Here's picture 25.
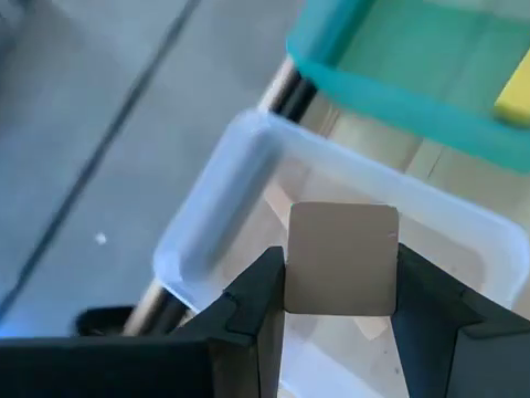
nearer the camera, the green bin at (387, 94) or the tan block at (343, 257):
tan block
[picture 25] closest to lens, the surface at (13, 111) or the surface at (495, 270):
surface at (495, 270)
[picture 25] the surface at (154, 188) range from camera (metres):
1.50
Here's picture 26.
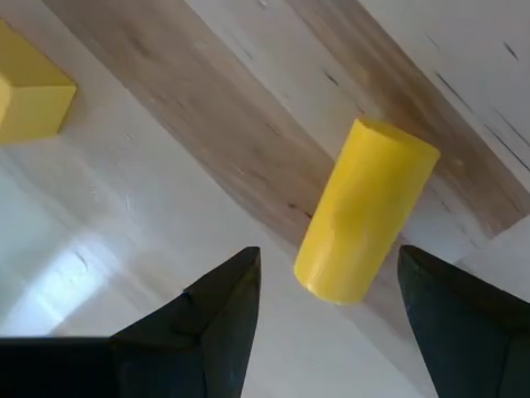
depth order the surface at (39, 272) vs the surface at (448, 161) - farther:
surface at (39, 272)
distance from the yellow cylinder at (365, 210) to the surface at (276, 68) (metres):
0.06
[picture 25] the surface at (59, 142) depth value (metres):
1.85
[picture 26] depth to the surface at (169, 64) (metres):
0.15
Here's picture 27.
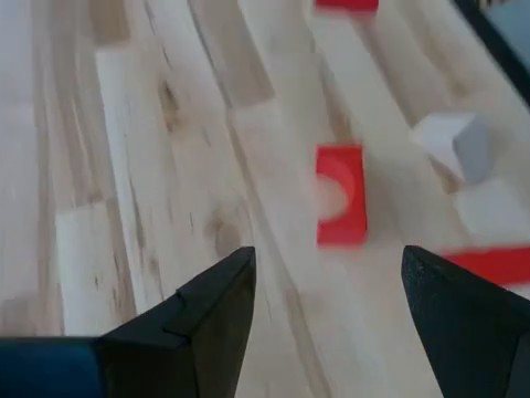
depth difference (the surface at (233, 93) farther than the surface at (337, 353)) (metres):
0.08
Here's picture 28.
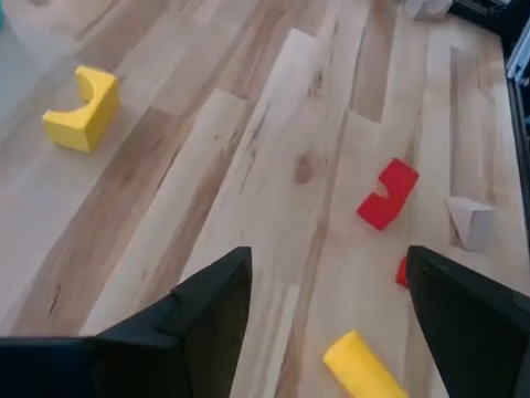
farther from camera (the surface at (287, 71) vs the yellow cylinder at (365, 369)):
surface at (287, 71)
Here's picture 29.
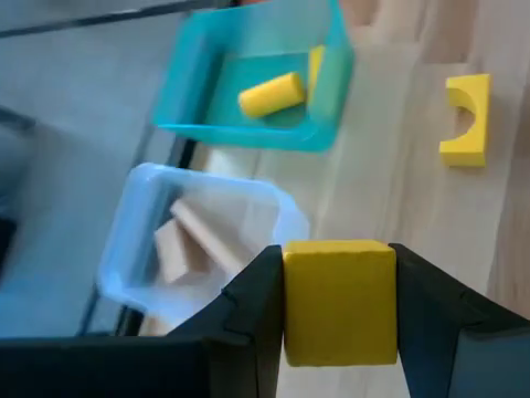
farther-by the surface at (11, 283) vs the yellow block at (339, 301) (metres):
2.20
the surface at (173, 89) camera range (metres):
0.39
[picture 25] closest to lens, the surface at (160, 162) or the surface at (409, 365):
surface at (409, 365)
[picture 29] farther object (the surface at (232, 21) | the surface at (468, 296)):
surface at (232, 21)
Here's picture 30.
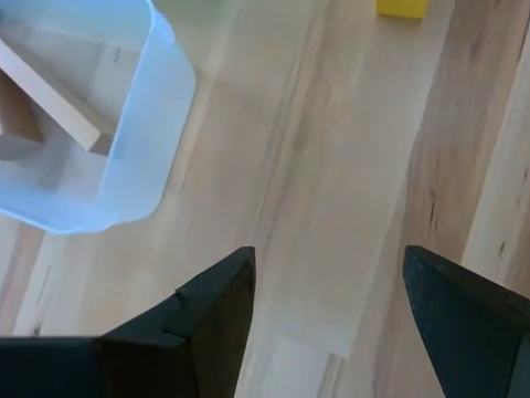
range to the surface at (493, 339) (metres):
0.06
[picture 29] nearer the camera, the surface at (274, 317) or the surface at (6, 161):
surface at (274, 317)
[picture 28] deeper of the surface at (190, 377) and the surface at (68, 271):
surface at (68, 271)
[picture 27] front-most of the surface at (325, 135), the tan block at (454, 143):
tan block at (454, 143)
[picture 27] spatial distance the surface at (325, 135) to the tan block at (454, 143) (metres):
0.09
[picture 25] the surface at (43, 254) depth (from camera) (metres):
1.69
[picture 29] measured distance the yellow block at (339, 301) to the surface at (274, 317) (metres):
0.02
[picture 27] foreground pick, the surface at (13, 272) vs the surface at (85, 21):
surface at (13, 272)
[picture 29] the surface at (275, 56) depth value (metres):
0.39
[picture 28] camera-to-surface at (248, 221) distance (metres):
0.30
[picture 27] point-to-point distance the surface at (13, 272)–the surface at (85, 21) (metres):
0.23
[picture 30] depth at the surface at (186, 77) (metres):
0.23
